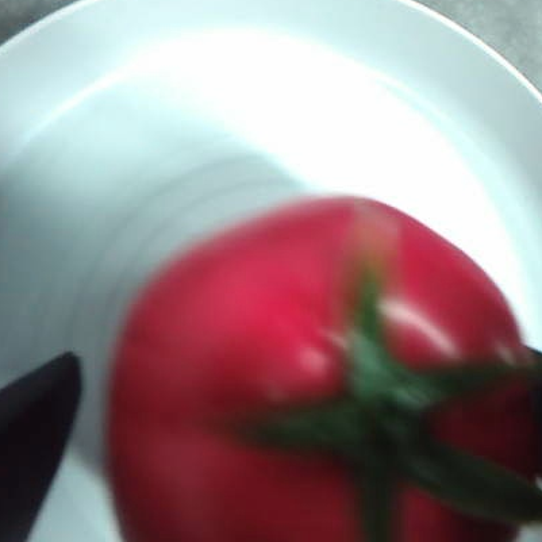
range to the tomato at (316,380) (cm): 8.8
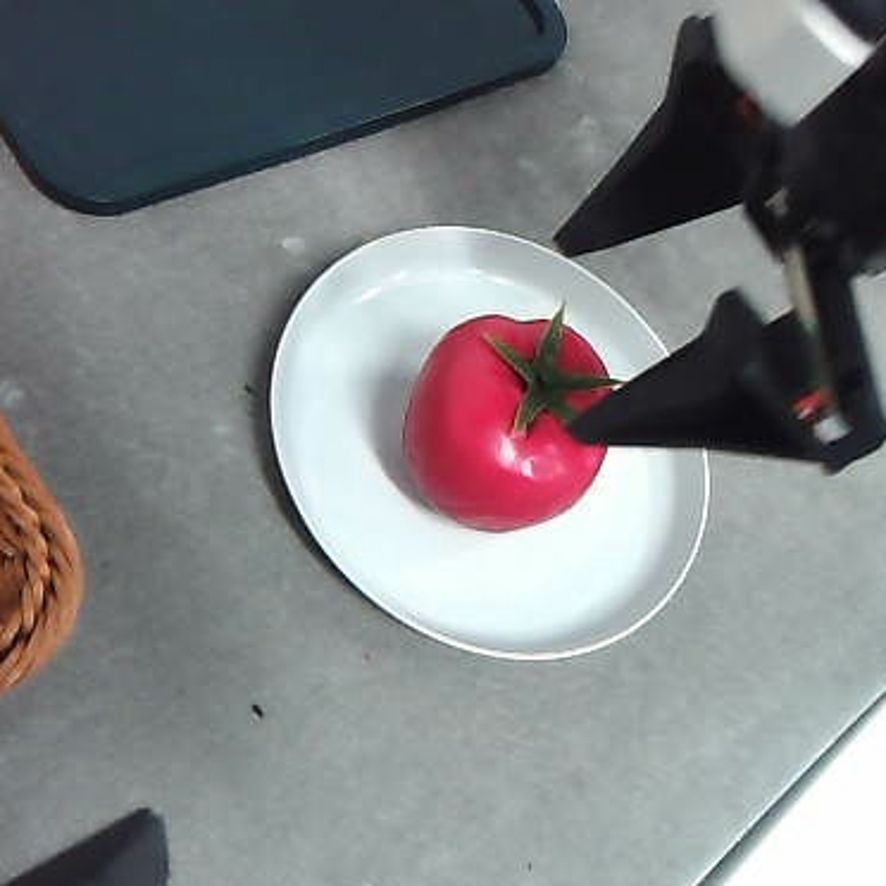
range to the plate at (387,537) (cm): 41.3
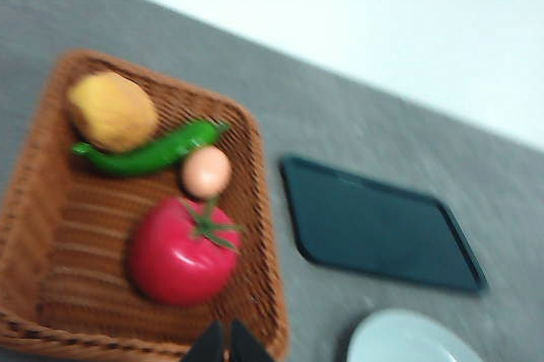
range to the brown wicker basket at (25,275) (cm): 29.8
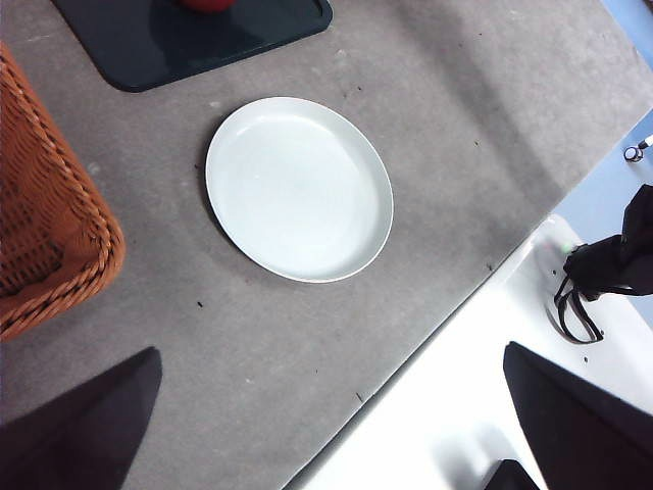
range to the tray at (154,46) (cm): 42.5
